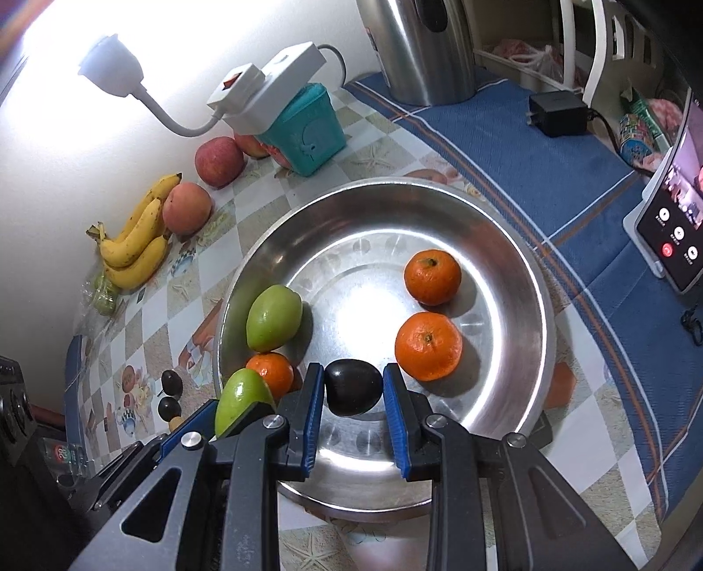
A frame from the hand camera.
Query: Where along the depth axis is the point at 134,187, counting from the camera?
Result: 32.9 centimeters
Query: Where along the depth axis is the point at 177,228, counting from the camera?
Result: 29.5 centimeters
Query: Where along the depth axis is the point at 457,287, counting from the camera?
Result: 15.9 centimeters
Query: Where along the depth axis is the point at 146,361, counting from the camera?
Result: 27.4 centimeters
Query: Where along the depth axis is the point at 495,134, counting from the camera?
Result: 21.2 centimeters
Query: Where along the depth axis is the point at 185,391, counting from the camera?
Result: 23.3 centimeters
